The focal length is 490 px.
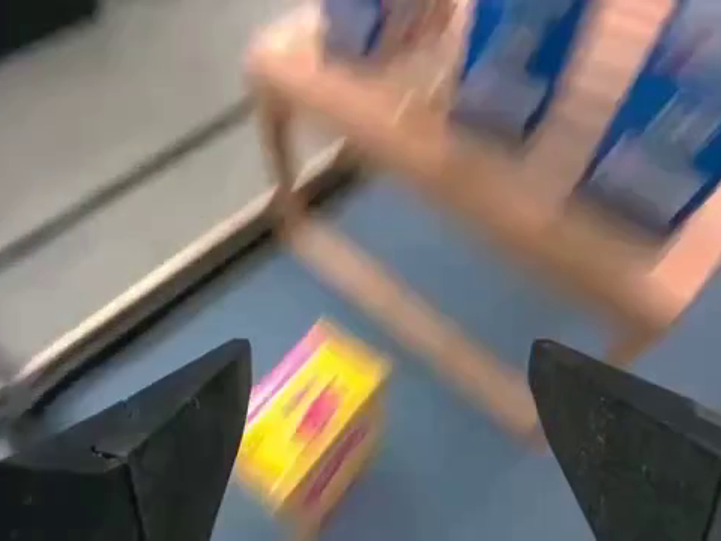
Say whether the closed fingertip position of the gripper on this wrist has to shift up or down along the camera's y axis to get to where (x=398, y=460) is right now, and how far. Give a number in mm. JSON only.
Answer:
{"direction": "down", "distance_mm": 100}

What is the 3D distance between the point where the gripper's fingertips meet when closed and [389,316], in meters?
0.254

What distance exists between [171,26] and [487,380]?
221.4 cm

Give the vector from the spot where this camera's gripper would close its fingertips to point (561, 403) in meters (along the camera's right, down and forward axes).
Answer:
(0.031, 0.005, -0.016)

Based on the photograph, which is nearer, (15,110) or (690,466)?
(690,466)

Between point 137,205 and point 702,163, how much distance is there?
154.9cm

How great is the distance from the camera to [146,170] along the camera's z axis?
1.559m

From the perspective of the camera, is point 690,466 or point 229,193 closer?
point 690,466

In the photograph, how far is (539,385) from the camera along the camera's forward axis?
10.2 centimetres

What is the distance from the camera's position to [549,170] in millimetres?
211

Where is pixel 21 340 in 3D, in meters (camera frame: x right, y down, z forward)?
(-0.240, 0.050, 0.335)

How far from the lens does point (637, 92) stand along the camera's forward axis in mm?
167

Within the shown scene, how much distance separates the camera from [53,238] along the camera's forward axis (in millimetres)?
1406

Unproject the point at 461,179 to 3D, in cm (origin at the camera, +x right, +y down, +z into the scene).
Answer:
(4.3, -3.9, 21.1)

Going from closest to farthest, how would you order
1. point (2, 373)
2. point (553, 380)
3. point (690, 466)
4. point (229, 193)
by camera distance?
point (690, 466) → point (553, 380) → point (2, 373) → point (229, 193)

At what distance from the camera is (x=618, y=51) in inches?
10.17

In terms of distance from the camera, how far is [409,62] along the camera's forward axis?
0.836 ft

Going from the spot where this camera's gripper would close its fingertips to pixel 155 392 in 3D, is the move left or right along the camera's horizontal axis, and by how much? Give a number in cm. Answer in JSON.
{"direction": "left", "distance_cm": 4.0}

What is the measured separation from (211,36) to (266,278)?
1.962m

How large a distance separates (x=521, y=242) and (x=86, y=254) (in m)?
1.451

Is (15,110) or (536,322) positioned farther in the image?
(15,110)

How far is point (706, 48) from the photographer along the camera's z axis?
0.476 ft

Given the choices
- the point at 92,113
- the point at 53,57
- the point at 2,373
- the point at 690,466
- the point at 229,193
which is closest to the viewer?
the point at 690,466

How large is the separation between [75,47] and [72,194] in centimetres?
84.0

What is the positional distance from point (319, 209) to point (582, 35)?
0.267 metres

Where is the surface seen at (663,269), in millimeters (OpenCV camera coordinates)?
(113, 0, 183)

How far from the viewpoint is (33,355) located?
329mm
